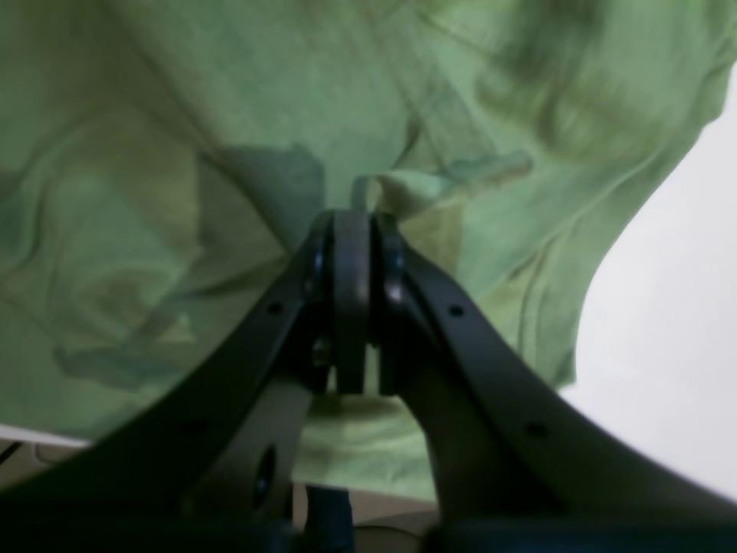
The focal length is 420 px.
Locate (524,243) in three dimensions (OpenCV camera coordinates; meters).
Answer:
(0.063, -0.014, 0.172)

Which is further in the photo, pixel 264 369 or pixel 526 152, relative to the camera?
pixel 526 152

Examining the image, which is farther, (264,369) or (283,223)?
(283,223)

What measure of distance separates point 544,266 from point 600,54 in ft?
0.282

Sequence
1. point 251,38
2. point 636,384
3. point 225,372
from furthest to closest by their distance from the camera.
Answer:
1. point 636,384
2. point 251,38
3. point 225,372

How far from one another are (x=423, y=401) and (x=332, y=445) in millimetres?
145

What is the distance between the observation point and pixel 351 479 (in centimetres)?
21.8

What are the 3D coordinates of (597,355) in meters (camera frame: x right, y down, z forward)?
(0.125, 0.044, 0.231)

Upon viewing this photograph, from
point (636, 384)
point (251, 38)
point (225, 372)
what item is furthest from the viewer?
point (636, 384)

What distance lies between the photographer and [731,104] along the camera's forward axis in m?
0.182

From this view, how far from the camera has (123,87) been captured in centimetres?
13.6

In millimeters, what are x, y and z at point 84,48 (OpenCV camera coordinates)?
(-92, -74, 134)

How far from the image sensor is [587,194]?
0.561ft

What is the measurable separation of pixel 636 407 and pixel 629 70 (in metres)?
0.196

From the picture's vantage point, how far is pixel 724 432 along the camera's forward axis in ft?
0.923

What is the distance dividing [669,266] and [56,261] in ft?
0.883

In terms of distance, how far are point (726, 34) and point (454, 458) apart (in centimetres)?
19.9

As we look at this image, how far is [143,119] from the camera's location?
5.35 inches

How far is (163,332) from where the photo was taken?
0.526 ft

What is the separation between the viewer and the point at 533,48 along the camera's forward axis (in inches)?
5.95

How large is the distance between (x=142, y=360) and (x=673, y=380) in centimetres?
28.6

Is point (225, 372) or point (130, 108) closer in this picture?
point (225, 372)

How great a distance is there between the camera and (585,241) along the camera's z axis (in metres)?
0.191
